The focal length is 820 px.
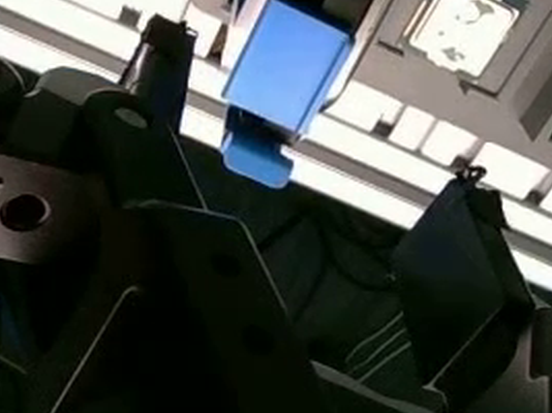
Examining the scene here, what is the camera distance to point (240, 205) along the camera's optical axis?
129.9 centimetres

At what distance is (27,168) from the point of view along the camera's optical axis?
3.88 inches

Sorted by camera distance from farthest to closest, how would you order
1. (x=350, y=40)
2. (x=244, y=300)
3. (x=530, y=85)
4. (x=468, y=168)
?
(x=468, y=168) → (x=530, y=85) → (x=350, y=40) → (x=244, y=300)

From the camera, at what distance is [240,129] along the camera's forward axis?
0.19 m

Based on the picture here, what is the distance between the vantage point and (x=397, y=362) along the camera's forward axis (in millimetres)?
1471

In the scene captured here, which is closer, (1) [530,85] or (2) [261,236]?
(1) [530,85]

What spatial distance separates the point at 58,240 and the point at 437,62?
0.812 ft

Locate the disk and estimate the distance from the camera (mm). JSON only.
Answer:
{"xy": [309, 21], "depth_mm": 175}

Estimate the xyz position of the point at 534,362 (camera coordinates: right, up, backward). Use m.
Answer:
(0.035, -0.021, -0.111)

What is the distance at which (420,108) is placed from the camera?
0.35 metres

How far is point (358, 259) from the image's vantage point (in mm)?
1354

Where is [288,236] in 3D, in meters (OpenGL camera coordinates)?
(0.019, -0.049, -1.330)

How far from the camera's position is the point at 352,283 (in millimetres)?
1382

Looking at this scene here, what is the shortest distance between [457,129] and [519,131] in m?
0.03

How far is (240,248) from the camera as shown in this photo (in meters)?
0.09

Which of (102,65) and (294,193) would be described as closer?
(102,65)

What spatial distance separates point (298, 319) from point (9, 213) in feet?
4.37

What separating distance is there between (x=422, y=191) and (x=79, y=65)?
0.16m
